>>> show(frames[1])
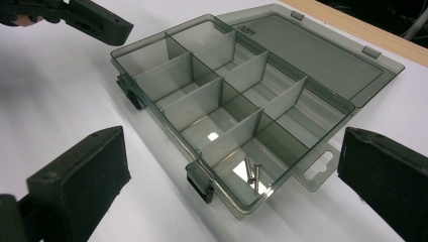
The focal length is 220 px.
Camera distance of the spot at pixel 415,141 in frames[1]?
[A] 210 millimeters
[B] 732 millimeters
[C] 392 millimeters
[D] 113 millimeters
[A]

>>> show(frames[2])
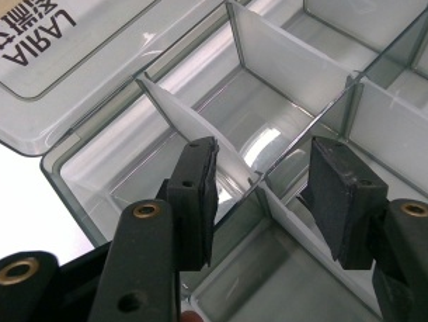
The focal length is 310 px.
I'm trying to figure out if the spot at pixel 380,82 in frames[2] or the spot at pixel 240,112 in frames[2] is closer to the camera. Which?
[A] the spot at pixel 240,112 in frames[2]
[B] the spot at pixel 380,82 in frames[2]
[B]

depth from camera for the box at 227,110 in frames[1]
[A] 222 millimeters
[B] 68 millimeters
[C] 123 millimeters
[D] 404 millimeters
[A]

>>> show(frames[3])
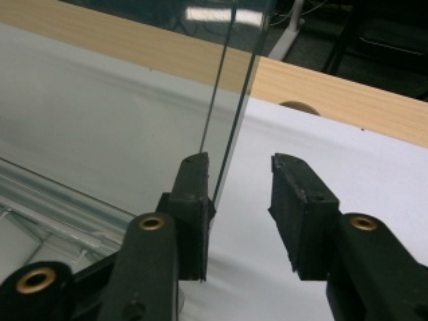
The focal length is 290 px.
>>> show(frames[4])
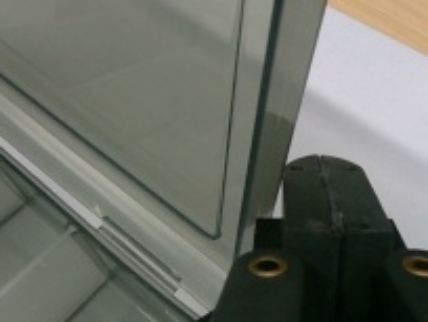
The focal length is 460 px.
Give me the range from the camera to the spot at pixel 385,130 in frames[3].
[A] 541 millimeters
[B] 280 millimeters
[B]

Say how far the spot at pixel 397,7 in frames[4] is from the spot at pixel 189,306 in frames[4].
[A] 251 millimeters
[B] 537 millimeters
[A]

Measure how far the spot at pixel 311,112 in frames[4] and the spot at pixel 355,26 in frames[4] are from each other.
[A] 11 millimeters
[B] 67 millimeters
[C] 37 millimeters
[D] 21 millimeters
[B]

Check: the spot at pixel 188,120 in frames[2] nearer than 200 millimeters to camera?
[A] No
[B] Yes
[B]

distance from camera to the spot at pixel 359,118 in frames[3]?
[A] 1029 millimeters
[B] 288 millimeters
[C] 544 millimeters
[B]

